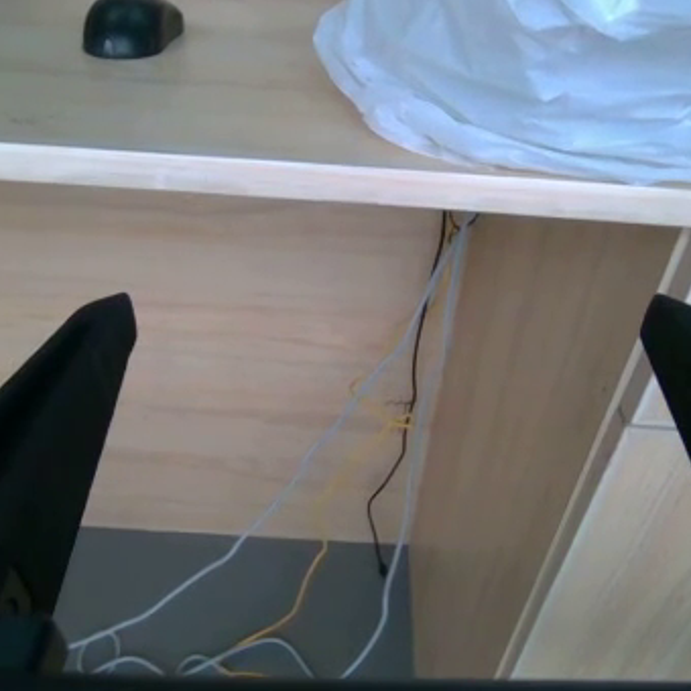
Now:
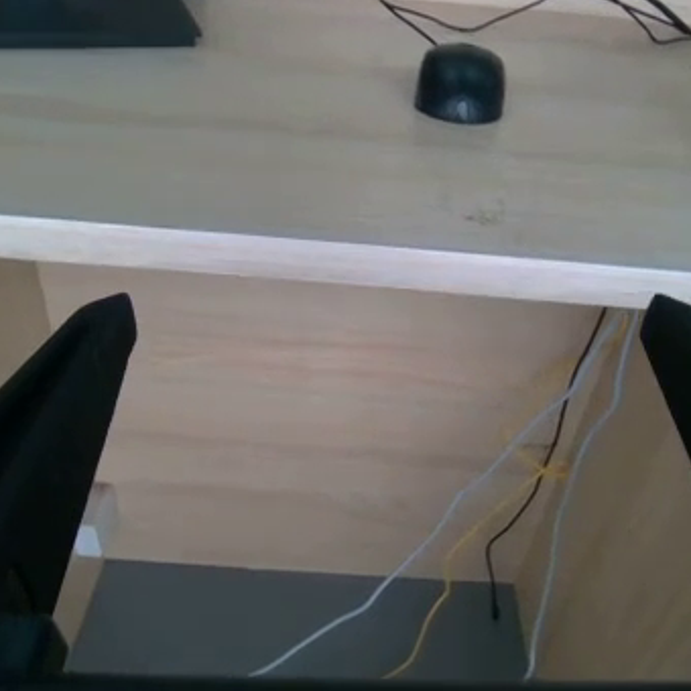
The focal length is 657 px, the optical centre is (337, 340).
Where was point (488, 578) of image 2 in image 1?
[371, 538]
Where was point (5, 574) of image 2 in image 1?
on the gripper
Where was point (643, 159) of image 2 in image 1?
[249, 82]
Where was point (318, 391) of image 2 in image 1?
[183, 347]
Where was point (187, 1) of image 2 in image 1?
out of view
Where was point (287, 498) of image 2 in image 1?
[174, 455]
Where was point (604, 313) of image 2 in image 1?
[435, 272]
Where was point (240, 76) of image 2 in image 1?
out of view
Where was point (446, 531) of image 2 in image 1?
[324, 490]
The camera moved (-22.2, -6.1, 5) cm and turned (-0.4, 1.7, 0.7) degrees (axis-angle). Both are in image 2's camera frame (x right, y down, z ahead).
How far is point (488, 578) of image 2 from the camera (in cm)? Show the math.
Match in image 1: (371, 538)
Lens distortion: small
With the camera's turn undone = (371, 538) rotated by (0.4, -1.7, -0.7) degrees = (354, 532)
Disparity in x = 354 - 488 = -134 px
Pixels from centre = 354 - 337 = 17 px
Depth = (focal length · move right - pixels from centre · move ahead) / disparity = (657 · (-22.2) - 17 · 5) / (-134) = (-14585.4 - 85) / (-134) = -14670.4 / (-134) = 109.5 cm
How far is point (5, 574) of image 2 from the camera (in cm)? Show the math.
Match in image 1: it moves with the camera, so can't triangulate
Depth by eye ≈ 7.8 cm
